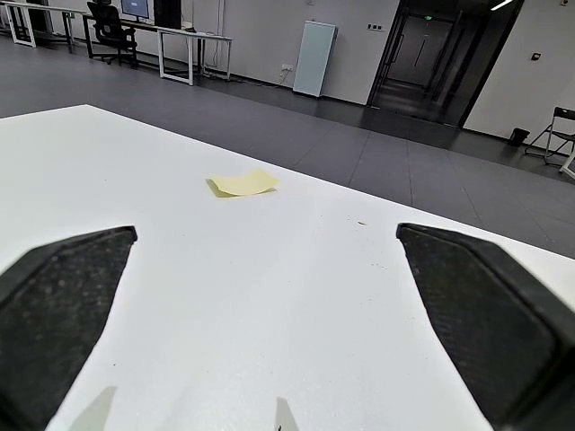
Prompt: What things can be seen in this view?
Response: A white table with a yellow paper note, two dark gripper fingers, and behind them desks, a monitor, chairs, a pale cabinet, a dark bin and a doorway.

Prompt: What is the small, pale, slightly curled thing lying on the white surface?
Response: A yellow sticky note

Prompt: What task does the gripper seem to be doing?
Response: It seems to be getting ready to pick up the piece of paper from the table, though it isn't holding anything yet.

Prompt: What distance is the yellow note at pixel [243, 184] from the camera at? Report lengths in centimetres.
Response: 37.9

Prompt: I'd like to know the distance between pixel [362, 311] and the yellow note at pixel [243, 184]. Report lengths in centimetres.
Response: 23.4

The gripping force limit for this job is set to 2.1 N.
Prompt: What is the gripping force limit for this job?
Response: 2.1 N

